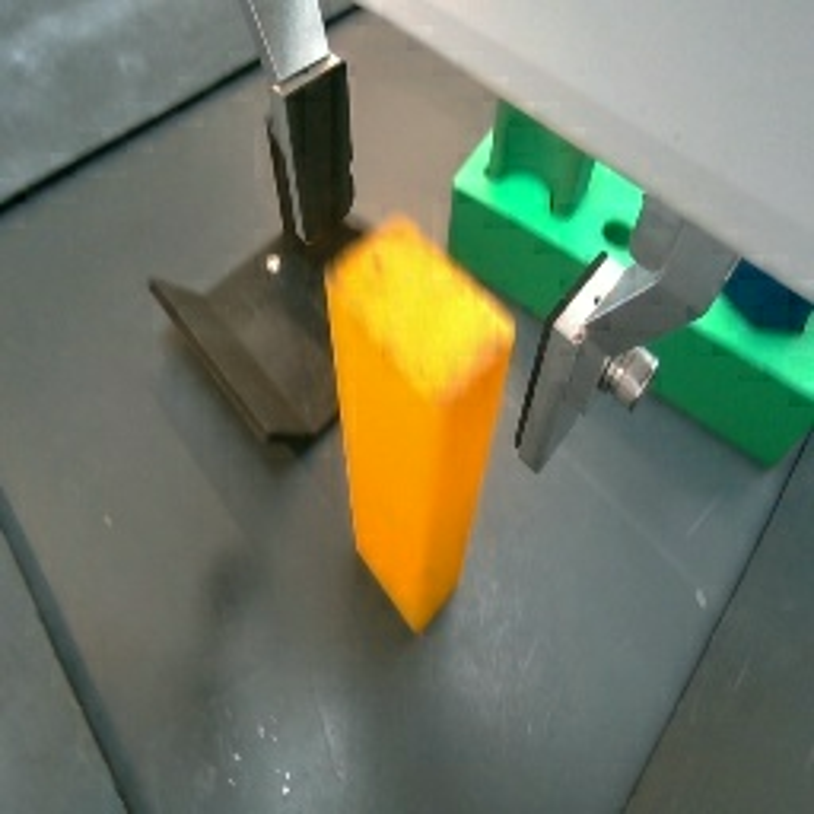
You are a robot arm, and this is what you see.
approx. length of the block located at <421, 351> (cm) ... 14
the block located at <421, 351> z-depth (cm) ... 13
